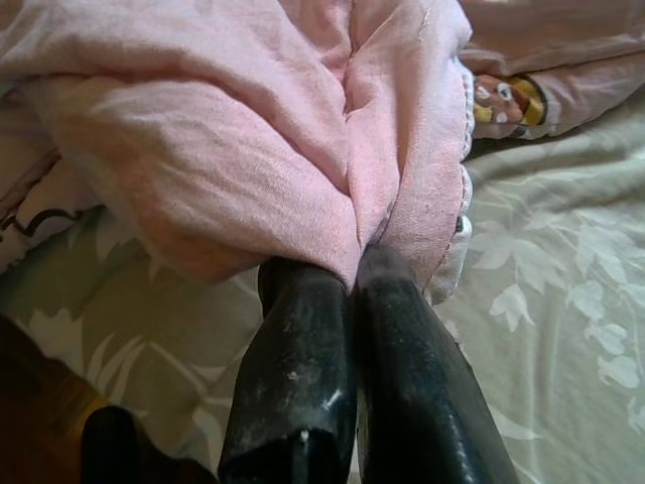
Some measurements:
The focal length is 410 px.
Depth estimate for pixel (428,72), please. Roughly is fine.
roughly 123 millimetres
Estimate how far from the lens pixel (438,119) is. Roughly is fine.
roughly 117 millimetres
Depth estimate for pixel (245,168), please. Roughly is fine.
roughly 85 millimetres
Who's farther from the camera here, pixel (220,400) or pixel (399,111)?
pixel (220,400)
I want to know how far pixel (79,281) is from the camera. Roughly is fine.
roughly 269 millimetres
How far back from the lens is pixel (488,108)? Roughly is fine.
roughly 294 millimetres
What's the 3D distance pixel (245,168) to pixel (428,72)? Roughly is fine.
roughly 72 millimetres
